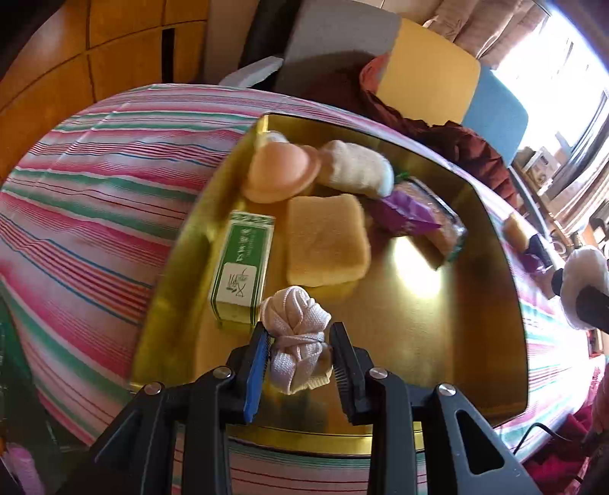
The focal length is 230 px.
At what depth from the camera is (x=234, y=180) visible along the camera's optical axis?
0.179 meters

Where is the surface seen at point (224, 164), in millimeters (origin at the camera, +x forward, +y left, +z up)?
(153, 54, 73)

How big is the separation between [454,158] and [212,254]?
66.6 cm

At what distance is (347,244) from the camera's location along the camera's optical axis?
148 millimetres

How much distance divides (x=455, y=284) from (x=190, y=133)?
0.363 meters

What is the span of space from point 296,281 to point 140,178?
201 mm

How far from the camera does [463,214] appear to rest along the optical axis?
24.0cm

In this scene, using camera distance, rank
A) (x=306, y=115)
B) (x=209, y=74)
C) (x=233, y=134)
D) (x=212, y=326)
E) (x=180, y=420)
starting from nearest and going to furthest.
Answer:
(x=180, y=420)
(x=212, y=326)
(x=233, y=134)
(x=306, y=115)
(x=209, y=74)

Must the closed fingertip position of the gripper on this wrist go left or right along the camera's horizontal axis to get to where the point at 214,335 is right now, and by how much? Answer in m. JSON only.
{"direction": "left", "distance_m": 0.055}

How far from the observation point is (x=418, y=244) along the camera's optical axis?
21.8cm

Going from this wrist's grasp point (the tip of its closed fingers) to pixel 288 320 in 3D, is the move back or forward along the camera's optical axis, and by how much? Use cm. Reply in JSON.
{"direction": "back", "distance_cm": 2.2}

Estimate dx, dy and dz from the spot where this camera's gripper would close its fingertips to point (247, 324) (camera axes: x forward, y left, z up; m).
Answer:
(0.018, 0.034, -0.004)

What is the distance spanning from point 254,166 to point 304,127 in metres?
0.090

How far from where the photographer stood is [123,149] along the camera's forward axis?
8.45 inches

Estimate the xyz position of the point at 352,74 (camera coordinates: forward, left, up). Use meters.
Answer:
(0.543, -0.168, 0.606)

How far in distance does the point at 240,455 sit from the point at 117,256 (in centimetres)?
17.2

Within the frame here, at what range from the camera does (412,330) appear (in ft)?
0.558

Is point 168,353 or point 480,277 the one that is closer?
point 168,353

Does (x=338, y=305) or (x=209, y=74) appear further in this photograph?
(x=209, y=74)

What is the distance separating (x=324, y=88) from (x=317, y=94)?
0.103 ft

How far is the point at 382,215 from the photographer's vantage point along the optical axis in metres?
0.179

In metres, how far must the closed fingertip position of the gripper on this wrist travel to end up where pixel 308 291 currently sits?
0.043

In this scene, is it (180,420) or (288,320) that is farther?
(288,320)

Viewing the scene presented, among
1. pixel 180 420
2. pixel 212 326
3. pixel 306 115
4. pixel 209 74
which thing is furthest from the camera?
pixel 209 74

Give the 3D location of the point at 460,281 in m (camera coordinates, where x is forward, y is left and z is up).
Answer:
(0.208, -0.173, -0.018)

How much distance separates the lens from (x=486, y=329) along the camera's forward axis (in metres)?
0.172

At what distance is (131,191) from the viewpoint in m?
0.184
